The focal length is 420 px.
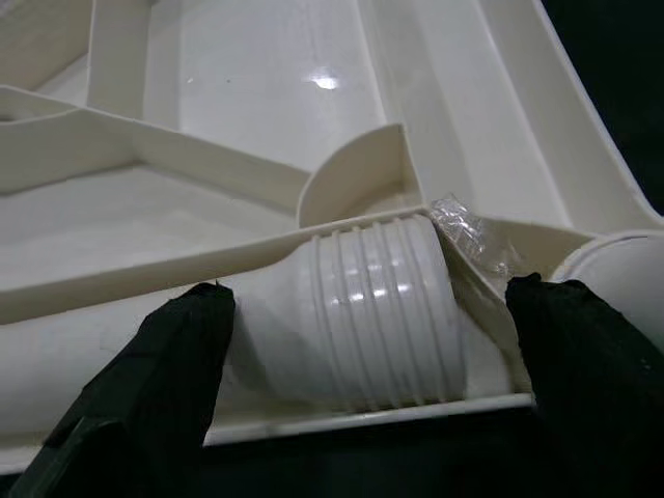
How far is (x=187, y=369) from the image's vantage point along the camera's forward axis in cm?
7.6

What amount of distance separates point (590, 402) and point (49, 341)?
12.7 centimetres

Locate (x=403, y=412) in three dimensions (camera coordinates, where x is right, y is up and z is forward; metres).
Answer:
(0.018, -0.043, 0.108)

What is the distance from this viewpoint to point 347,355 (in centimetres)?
9.4

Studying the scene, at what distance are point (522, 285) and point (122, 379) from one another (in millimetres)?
80

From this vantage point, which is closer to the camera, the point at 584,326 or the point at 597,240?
the point at 584,326

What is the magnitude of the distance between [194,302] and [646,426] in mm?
82

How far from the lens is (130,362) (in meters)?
0.069

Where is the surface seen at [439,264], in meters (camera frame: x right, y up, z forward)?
(0.024, -0.004, 0.094)

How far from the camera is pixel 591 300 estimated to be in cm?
7.8

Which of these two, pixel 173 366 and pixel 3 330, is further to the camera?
pixel 3 330

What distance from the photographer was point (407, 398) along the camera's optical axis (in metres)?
0.102

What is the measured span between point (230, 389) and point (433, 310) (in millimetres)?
55

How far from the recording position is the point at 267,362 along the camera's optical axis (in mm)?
100

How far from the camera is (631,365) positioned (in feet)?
0.209

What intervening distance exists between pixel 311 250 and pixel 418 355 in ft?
0.121

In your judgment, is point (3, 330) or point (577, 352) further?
point (3, 330)

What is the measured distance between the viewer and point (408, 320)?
0.302 ft

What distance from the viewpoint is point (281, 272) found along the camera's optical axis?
106mm

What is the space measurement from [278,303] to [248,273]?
0.062 ft

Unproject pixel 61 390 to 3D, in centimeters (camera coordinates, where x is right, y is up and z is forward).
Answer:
(-7.0, -3.8, 10.8)
